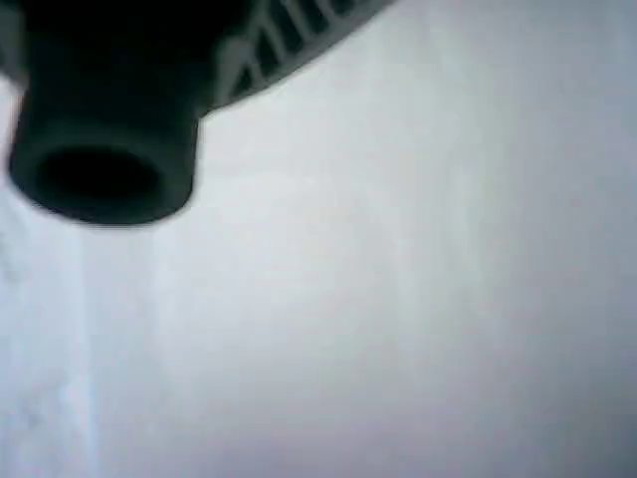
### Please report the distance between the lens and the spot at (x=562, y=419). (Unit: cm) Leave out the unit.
24.0

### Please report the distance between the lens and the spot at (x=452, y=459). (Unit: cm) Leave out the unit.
24.9

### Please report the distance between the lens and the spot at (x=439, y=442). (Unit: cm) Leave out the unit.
24.6

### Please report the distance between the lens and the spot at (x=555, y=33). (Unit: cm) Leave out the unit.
19.5

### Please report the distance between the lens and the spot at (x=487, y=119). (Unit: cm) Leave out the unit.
20.5

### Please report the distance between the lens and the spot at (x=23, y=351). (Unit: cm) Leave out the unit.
24.2

